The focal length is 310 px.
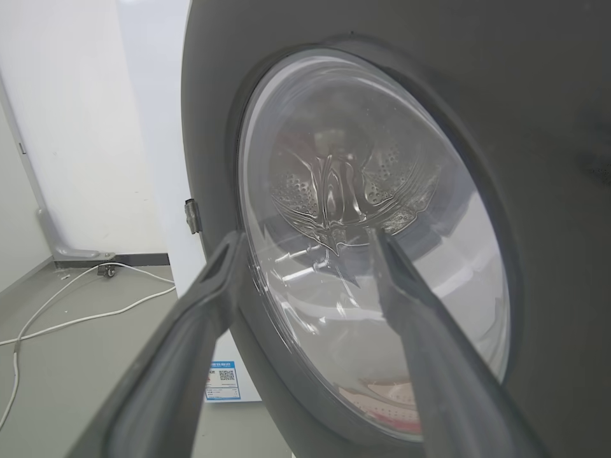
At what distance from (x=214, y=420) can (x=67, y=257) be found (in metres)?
0.88

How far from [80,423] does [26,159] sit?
84.4cm

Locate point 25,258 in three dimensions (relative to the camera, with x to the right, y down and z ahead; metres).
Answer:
(-0.922, 0.098, 1.027)

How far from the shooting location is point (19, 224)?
99.8cm

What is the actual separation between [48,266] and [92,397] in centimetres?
66.9

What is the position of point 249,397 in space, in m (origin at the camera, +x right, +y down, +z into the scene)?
(-0.114, 0.341, 0.642)

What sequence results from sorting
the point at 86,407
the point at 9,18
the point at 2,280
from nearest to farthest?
the point at 86,407 < the point at 9,18 < the point at 2,280

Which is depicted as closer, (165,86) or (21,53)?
(165,86)

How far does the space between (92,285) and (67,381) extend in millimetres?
421

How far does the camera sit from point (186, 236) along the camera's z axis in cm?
47.7

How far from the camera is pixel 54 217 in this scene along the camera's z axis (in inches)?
43.25

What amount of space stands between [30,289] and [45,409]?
1.816ft

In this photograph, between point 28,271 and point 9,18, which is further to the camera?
point 28,271

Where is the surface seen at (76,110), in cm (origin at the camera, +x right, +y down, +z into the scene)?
(-68.8, -35.7, 93.1)

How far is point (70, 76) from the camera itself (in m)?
0.89

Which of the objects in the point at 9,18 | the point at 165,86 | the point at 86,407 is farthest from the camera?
the point at 9,18

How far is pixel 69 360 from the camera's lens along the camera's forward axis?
80.8 cm

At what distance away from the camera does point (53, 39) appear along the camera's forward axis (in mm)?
838

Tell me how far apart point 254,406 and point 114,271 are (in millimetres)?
806

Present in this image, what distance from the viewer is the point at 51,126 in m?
0.95

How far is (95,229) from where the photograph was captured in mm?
1122

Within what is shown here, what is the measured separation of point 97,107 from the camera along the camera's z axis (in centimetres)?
92.5
